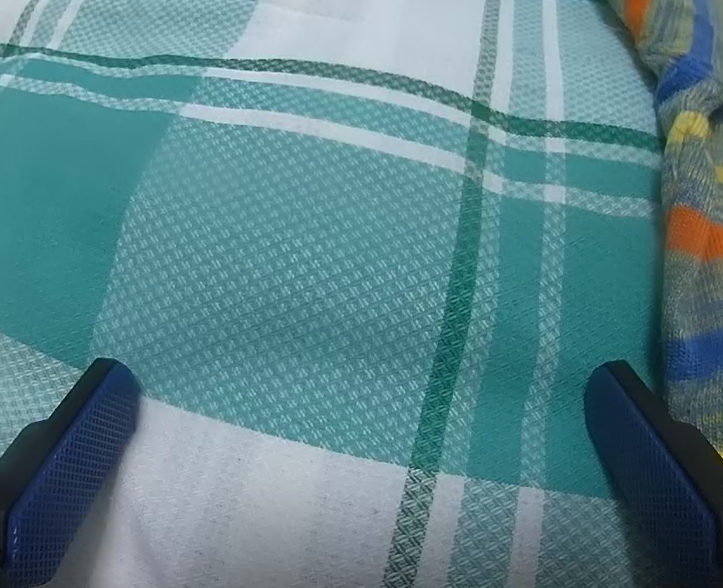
the spot at (497,36) z distance from camera (m) = 0.139
depth of the spot at (49,247) (m) = 0.104
the spot at (374,265) distance to camera (m) = 0.104
the spot at (400,277) depth (from camera) (m) = 0.102
estimated depth of the spot at (311,312) (m) = 0.099
the spot at (97,375) z distance from camera (m) = 0.086
